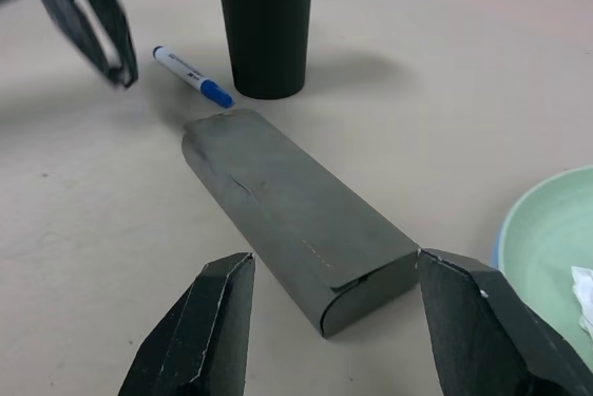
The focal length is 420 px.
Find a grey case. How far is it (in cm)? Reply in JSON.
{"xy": [342, 261], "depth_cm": 16.3}
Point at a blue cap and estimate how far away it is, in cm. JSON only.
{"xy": [211, 90], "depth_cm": 30.8}
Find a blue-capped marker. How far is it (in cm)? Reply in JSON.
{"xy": [164, 57], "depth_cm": 34.8}
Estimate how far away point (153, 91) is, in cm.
32.5
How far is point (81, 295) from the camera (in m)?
0.18
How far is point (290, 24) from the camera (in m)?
0.28
